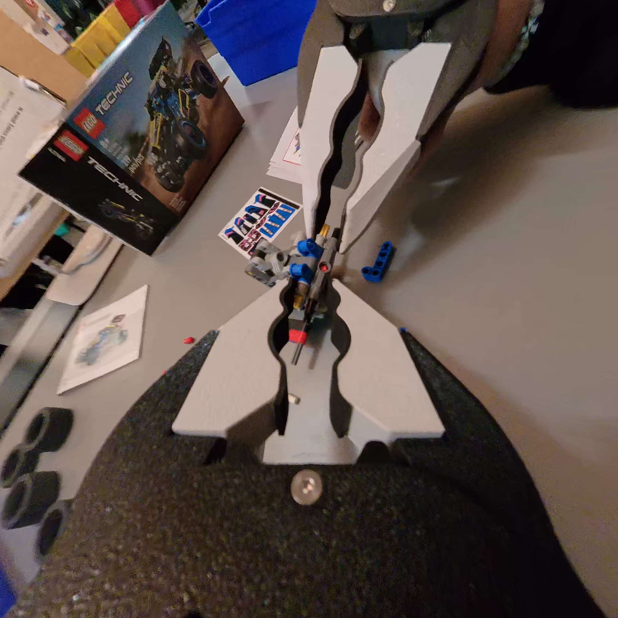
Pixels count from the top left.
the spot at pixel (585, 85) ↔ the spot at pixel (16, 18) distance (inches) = 305.2
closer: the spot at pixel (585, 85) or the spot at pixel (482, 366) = spot at pixel (482, 366)
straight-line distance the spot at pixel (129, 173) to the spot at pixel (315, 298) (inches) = 12.4
